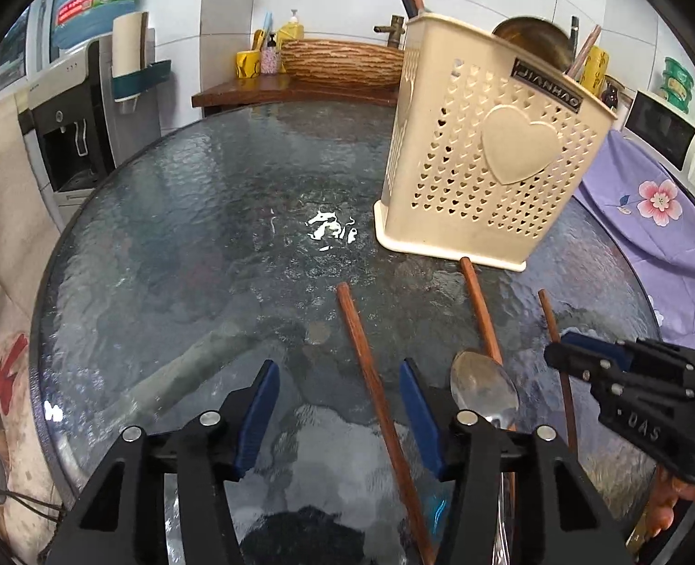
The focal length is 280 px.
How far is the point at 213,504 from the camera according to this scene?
0.041 metres

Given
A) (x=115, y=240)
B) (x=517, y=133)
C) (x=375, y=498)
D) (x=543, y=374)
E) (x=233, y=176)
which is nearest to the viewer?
(x=375, y=498)

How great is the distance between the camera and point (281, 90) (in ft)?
1.850

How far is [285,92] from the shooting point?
1.855 ft

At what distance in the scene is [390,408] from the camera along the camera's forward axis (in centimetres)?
12.3

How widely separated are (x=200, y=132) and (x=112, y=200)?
18.8 centimetres

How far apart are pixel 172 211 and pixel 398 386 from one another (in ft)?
0.715

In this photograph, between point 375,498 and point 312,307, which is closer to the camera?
point 375,498

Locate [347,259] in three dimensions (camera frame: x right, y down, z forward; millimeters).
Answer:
(0, -15, 187)

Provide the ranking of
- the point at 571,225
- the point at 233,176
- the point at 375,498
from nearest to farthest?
the point at 375,498, the point at 233,176, the point at 571,225

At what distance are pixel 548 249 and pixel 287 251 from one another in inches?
10.44

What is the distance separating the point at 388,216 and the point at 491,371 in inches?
4.62

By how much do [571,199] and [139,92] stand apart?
3.139 ft

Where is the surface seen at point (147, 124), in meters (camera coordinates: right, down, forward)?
(-0.585, -0.476, 0.574)

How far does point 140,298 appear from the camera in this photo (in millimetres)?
142

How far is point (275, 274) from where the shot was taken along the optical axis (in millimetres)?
169

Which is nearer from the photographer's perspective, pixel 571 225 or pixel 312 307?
pixel 312 307

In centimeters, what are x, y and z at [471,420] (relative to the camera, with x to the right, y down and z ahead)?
(3.7, 4.0, 7.0)

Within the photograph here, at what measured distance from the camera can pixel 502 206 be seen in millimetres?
162

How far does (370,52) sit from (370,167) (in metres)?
0.494

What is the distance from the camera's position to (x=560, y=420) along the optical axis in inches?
4.85

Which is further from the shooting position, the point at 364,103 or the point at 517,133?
the point at 364,103

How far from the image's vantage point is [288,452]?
0.340ft
